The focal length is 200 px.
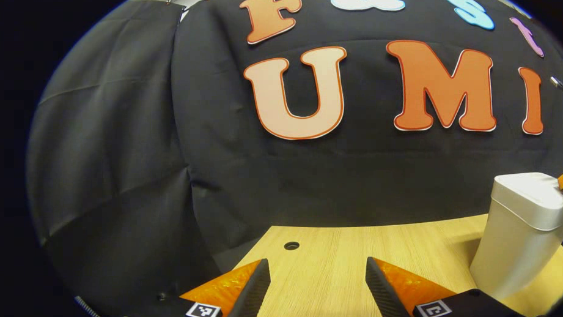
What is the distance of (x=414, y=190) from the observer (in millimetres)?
510

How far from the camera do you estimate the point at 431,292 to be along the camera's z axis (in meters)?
0.060

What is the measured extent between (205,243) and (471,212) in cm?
102.4

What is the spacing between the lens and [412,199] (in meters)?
0.520

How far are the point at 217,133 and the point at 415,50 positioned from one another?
71.2cm

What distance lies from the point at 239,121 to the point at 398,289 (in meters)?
0.703

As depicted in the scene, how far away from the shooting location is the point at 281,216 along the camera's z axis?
2.463 ft

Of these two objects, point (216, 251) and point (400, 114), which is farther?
point (216, 251)

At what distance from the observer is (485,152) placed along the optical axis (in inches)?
13.39

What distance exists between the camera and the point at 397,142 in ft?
1.614

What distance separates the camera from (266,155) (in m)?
0.707

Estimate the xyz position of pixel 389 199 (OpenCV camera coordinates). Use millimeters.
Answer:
(346, 146, 552)

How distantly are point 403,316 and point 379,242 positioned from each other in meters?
0.565

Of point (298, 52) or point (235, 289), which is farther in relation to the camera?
point (298, 52)

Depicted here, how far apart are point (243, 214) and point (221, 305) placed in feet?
2.309

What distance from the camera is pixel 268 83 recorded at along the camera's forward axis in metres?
0.606

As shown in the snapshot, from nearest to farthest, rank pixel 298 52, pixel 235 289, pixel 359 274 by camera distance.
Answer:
pixel 235 289 → pixel 359 274 → pixel 298 52

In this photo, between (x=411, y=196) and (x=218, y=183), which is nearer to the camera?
(x=411, y=196)

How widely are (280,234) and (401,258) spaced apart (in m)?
0.452

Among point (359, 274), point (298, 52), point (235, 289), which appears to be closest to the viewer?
point (235, 289)

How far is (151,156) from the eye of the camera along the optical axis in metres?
0.563

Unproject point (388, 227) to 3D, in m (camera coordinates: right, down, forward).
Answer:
(0.368, 0.273, 0.568)

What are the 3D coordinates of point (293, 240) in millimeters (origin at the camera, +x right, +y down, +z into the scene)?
(33, 328, 635)
